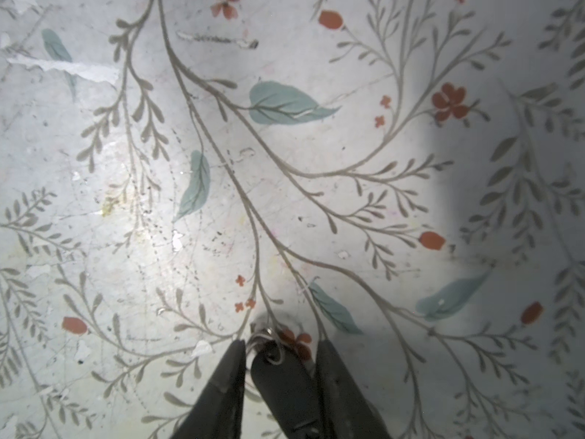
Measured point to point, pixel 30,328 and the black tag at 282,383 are 110mm apart.
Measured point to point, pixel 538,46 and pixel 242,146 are 109mm apart.
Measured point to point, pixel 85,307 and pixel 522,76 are 189mm apart.
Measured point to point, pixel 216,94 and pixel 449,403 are 152mm apart.
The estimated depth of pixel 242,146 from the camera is 92mm.
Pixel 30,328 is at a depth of 102mm.
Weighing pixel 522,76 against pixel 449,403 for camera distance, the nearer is pixel 522,76.
